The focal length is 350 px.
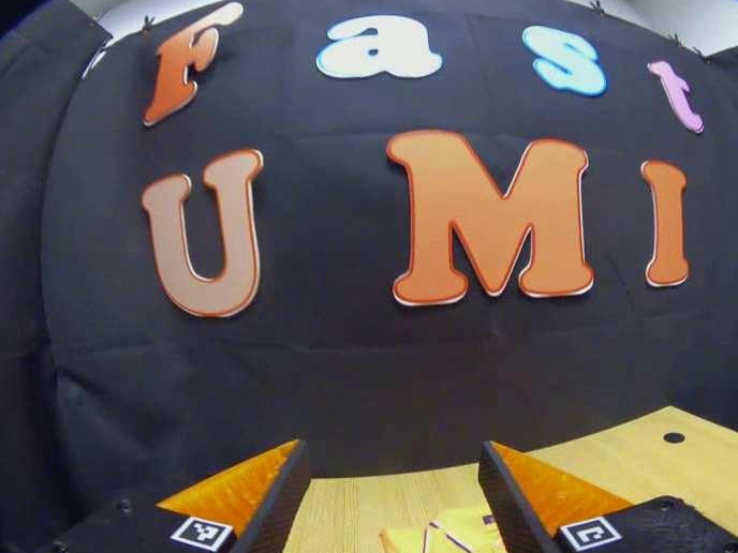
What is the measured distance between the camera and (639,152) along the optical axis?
0.519 metres

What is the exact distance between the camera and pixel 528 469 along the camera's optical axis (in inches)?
3.84

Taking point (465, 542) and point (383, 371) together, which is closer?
point (465, 542)

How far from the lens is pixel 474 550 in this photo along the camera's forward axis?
318mm

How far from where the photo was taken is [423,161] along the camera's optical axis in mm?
532

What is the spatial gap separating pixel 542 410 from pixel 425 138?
62.1 cm

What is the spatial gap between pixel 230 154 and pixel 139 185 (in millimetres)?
227

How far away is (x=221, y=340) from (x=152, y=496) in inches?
19.24

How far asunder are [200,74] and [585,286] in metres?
0.946

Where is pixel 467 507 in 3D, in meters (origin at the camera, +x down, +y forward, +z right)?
(0.440, 0.435, 0.158)

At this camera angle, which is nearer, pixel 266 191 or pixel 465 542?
pixel 465 542

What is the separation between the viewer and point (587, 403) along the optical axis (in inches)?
22.29

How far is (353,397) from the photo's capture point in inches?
22.42

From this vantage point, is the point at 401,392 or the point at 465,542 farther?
the point at 401,392

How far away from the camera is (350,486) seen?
1.809ft

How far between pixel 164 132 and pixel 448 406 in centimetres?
84.6

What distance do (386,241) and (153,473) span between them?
2.449 feet

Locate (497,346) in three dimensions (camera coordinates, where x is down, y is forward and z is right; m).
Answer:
(0.138, 0.559, 0.224)

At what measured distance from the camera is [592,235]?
54.0cm

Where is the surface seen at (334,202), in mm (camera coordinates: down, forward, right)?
(-140, 553, -58)

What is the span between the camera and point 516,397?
0.567 meters
